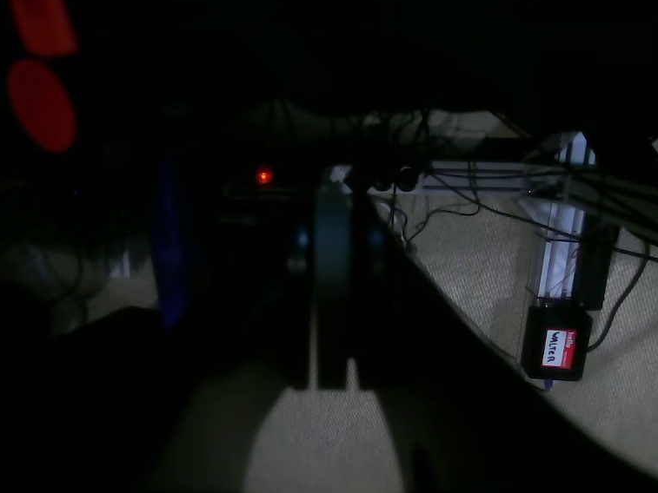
Q1. Camera distance of the spot at [613, 256]? Give it in inches. Answer in JSON.
A1. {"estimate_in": 35.5}

Q2. How far away does the spot at [333, 239] sit from the point where this was shot? Give it in inches. Answer in JSON.
A2. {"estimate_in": 3.8}

Q3. What's the camera depth reading for the spot at [455, 129]? Give it in inches. Answer in JSON.
A3. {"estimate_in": 31.8}

Q4. how far the spot at [455, 129] from the spot at [333, 239]
Give it in inches. Answer in JSON.
A4. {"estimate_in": 30.3}

